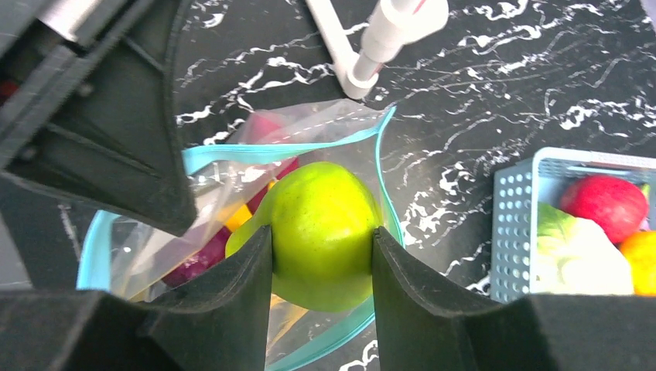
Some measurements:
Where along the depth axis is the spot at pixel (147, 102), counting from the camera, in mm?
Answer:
around 132 millimeters
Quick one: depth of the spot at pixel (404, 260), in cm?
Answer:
around 10.1 centimeters
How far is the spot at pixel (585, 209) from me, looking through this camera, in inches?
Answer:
around 14.7 inches
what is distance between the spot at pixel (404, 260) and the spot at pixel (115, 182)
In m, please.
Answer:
around 0.122 meters
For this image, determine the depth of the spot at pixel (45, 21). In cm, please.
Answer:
around 9.5 centimeters
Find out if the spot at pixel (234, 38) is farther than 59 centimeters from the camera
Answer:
no
